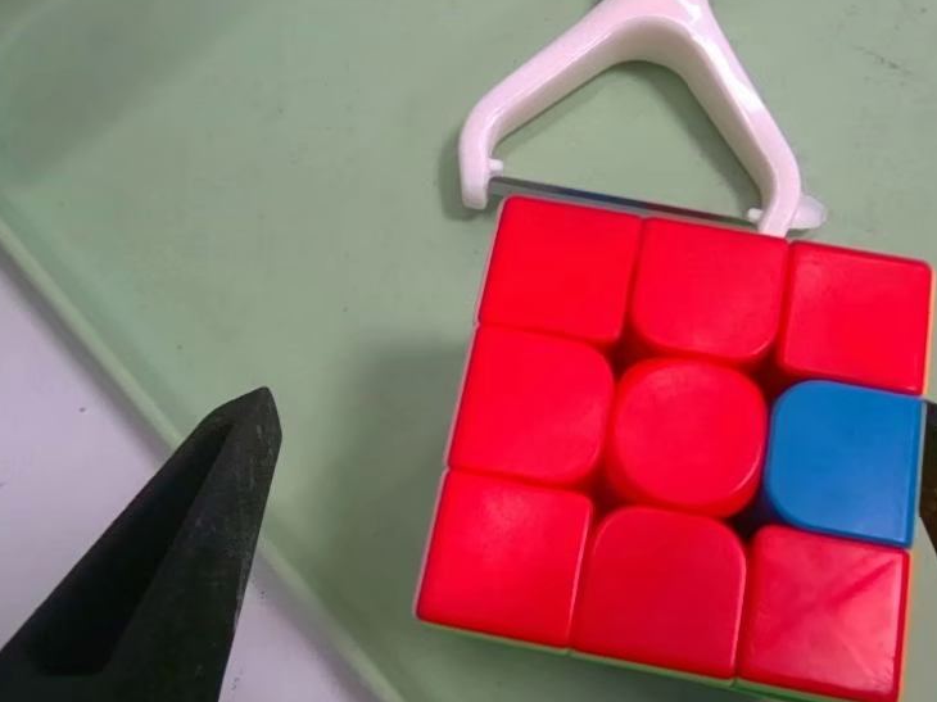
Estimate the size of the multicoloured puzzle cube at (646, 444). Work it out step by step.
Physical span ≈ 5.4 cm
Edges: (458, 413), (917, 490)
Span in pixels = sqrt((917 - 458)^2 + (490 - 413)^2) = 465 px
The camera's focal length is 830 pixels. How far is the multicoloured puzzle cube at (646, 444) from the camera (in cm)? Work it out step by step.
Depth = focal length * physical span / span in pixels = 830 * 5.4 / 465 = 9.6 cm
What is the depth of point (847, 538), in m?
0.094
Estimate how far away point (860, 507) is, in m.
0.094
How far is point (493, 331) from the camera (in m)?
0.101
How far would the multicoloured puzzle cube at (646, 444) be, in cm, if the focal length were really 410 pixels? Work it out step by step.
Depth = focal length * physical span / span in pixels = 410 * 5.4 / 465 = 4.8 cm
